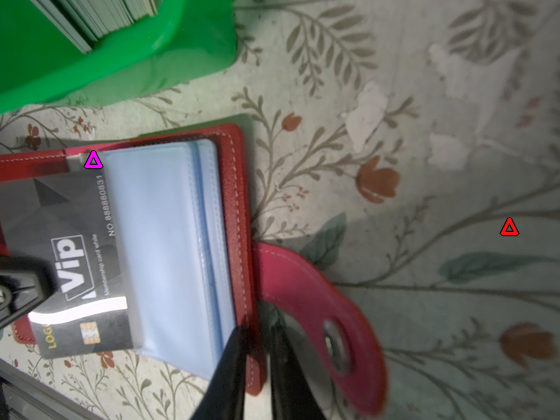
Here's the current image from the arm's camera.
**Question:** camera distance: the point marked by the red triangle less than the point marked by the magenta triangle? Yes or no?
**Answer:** yes

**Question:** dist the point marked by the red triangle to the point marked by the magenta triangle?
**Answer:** ~5.9 inches

